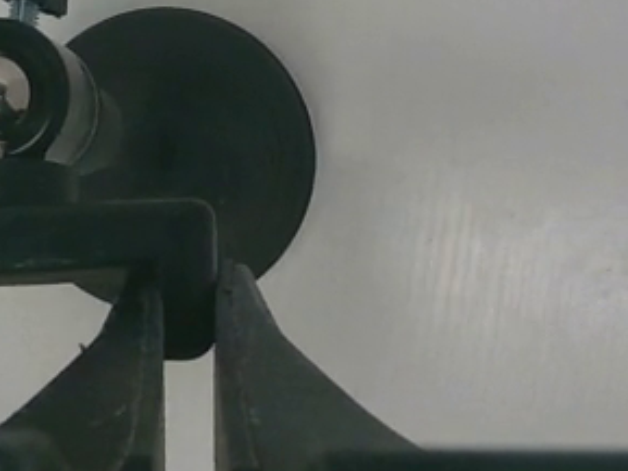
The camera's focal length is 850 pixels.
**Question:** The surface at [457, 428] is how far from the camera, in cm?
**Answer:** Around 33.5 cm.

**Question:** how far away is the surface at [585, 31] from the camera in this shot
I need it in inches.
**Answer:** Around 12.7 in.

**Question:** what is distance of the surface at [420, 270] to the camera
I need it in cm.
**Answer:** Around 33.2 cm.

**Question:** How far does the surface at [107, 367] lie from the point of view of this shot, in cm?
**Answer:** Around 9.6 cm.

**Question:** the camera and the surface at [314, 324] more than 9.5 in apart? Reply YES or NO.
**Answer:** YES.

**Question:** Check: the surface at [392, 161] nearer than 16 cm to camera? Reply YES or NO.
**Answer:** NO.

